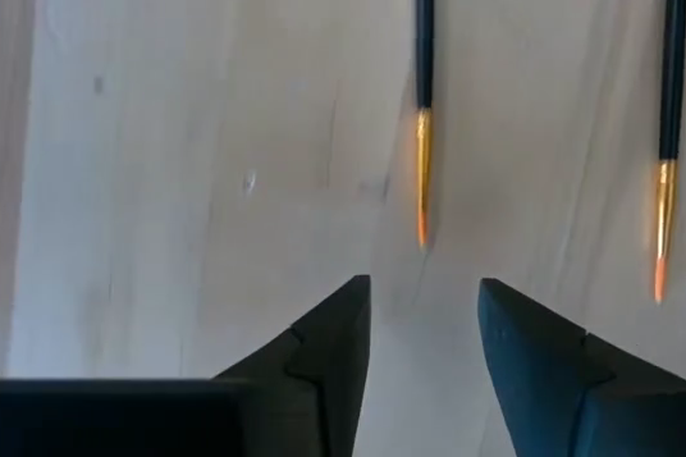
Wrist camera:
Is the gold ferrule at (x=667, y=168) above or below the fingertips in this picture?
above
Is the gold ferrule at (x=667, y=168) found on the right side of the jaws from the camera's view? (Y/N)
Y
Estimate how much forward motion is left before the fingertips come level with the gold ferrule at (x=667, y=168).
1.9 cm
